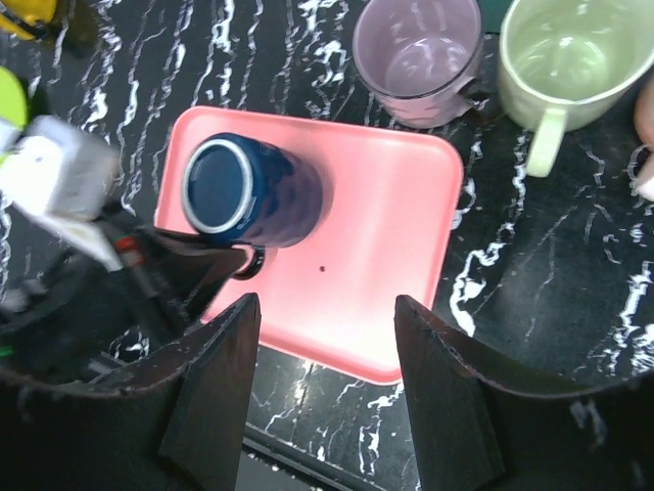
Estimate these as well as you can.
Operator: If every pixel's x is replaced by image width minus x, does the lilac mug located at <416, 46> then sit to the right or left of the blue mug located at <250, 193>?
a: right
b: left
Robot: b
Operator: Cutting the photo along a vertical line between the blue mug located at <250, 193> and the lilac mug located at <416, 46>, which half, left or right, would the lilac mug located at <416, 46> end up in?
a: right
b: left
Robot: a
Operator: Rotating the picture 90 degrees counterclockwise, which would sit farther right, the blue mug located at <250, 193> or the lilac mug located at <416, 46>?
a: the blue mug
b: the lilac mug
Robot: a
